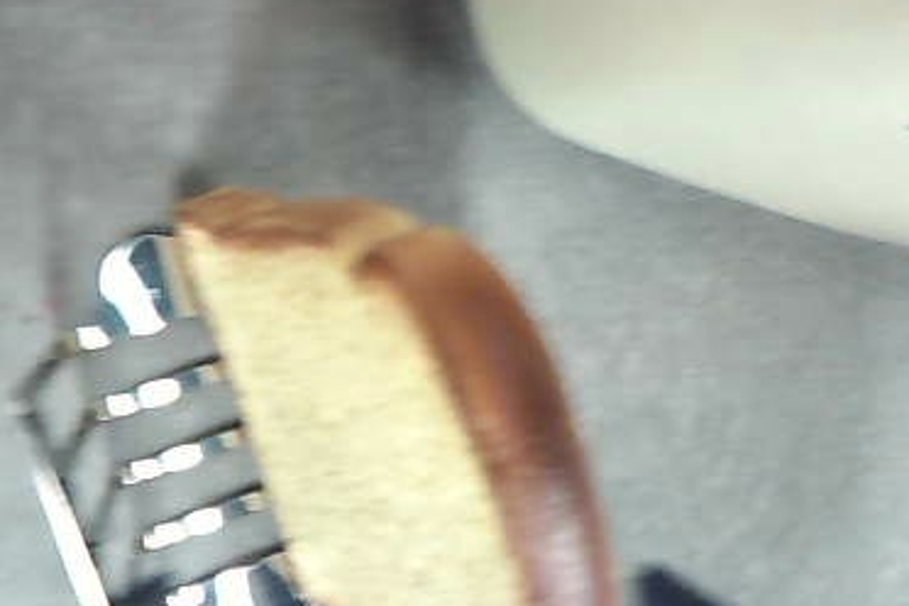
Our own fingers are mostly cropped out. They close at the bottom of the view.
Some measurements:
How much approach distance remains between the fingertips and the rack at pixel column 133, row 455? Answer in cm. Reply in plain English.
=> It's 15.3 cm.
For alignment with the rack at pixel column 133, row 455, would you move the gripper left or right? Reply in plain English.
=> Hmm, left.
According to the camera on the gripper, do we move up or down to point at the toaster at pixel column 707, row 13? Reply in plain English.
=> Nudge it up.
would 3.9 cm of forward travel leave the gripper short of the toaster at pixel column 707, row 13
=> Yes
Relative to the gripper, how far over to the left or right is the toaster at pixel column 707, row 13? Answer in cm. Reply in plain English.
=> 5.2 cm to the right, roughly.
